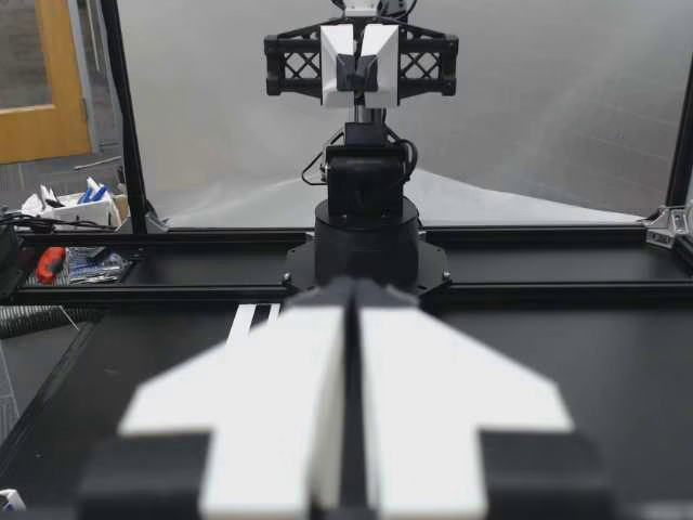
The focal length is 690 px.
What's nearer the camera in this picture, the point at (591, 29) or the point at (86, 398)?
the point at (86, 398)
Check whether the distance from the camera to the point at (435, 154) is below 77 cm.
no
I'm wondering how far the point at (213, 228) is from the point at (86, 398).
approximately 36.7 cm
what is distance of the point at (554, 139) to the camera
approximately 103.8 cm
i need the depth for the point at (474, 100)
approximately 101.1 cm
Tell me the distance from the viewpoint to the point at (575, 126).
approximately 102.6 cm
